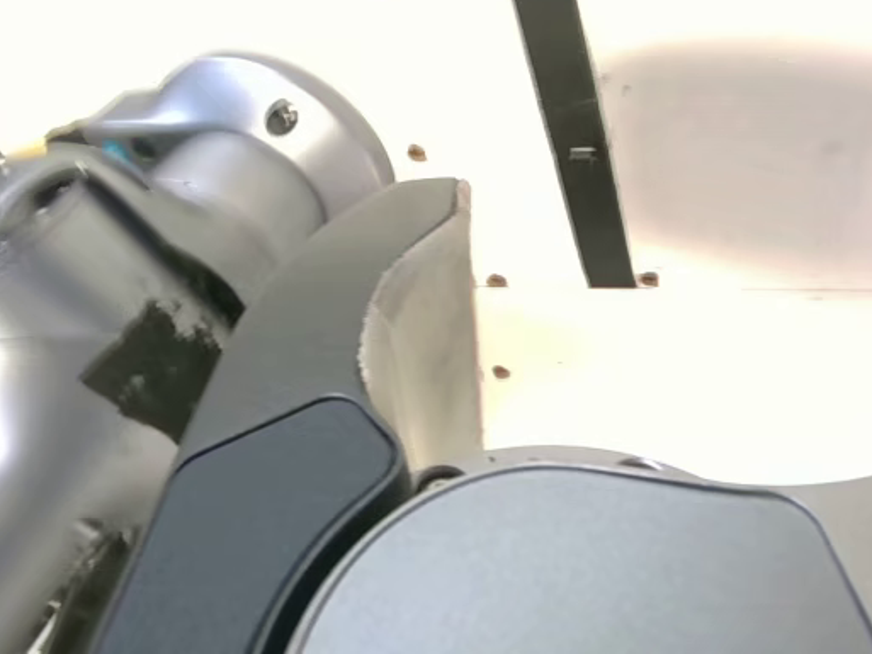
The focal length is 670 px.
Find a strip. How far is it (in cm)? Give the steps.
Pixel: (565, 94)
Opposite edges: (539, 105), (596, 93)
Size in the image = sqrt((596 - 539)^2 + (105 - 93)^2) = 58 px
True size ≈ 1.9 cm
Depth = focal length * true size / size in the image = 670 * 1.9 / 58 = 21.9 cm
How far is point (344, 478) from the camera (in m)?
0.07
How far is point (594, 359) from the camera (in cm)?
30.9
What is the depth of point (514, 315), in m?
0.30
